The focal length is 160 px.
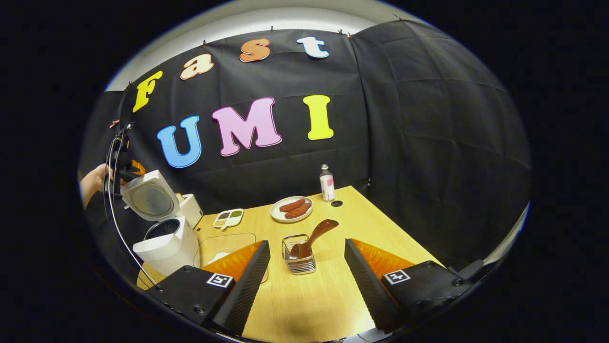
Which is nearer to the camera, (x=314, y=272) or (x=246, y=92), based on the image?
(x=314, y=272)

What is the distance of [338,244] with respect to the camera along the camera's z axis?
0.443 meters

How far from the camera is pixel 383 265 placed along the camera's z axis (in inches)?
3.18

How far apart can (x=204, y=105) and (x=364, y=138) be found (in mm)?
1065

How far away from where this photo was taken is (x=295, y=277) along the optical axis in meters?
0.331

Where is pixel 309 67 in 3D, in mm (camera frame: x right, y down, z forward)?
(30, -809, 774)

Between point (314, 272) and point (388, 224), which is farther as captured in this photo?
point (388, 224)

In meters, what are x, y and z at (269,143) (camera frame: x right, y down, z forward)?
(-0.202, -0.206, 0.831)

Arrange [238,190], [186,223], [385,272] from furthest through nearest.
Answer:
[238,190], [186,223], [385,272]

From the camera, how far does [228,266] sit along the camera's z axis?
84 millimetres

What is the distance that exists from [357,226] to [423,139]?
0.638 m

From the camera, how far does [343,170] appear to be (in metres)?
1.010

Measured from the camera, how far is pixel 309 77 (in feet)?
2.608

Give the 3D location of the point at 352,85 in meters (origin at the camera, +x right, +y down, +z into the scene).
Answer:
(0.334, -0.732, 0.880)

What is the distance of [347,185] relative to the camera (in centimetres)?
105.0

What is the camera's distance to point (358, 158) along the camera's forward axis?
1.021 metres

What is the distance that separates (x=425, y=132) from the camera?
23.98 inches

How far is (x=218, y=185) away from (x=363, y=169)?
3.225 ft

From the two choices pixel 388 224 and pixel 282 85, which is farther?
pixel 282 85

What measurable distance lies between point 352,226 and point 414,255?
0.870ft

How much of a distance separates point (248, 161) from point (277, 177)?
0.206 meters

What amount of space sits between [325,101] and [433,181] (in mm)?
837

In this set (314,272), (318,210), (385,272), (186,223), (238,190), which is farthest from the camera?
(238,190)
